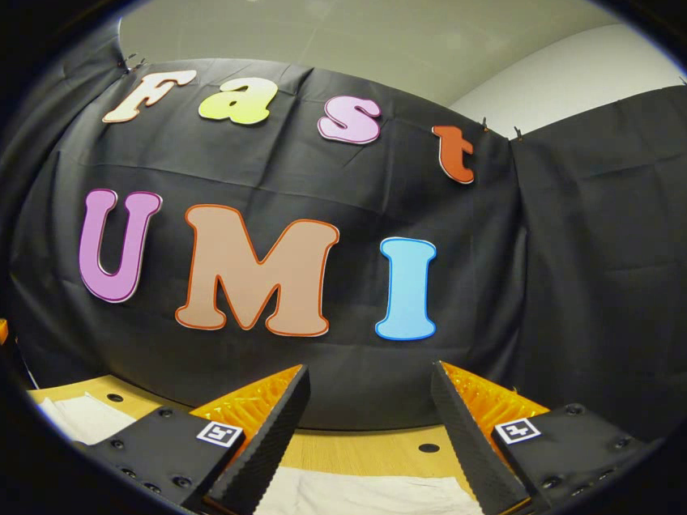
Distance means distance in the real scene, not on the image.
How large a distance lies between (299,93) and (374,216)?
17.80 inches

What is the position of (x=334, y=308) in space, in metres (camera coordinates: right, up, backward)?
(-0.019, -0.119, -0.531)

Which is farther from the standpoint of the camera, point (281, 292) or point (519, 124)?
point (519, 124)

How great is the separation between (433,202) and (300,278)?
16.02 inches

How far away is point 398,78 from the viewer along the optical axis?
3.762 ft

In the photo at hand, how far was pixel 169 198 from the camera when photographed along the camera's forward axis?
46.1cm

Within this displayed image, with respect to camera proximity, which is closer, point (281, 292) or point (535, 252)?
point (281, 292)

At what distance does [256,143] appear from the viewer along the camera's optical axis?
528mm

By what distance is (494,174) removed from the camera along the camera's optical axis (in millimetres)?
768

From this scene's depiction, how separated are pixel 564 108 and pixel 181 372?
5.157 feet

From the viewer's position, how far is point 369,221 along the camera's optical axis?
0.572 meters

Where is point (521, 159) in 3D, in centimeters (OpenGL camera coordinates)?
(70.8, 45.4, -80.1)

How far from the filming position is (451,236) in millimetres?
650

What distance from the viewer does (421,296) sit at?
59.1 centimetres

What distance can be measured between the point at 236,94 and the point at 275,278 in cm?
57.1

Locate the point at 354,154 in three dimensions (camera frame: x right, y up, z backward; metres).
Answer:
(0.022, 0.281, -0.579)

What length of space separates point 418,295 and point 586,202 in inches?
27.30

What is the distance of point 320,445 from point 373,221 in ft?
2.040

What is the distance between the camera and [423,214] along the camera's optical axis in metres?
0.629

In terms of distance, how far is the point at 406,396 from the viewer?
1.783ft

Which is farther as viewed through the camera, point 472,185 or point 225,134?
point 472,185
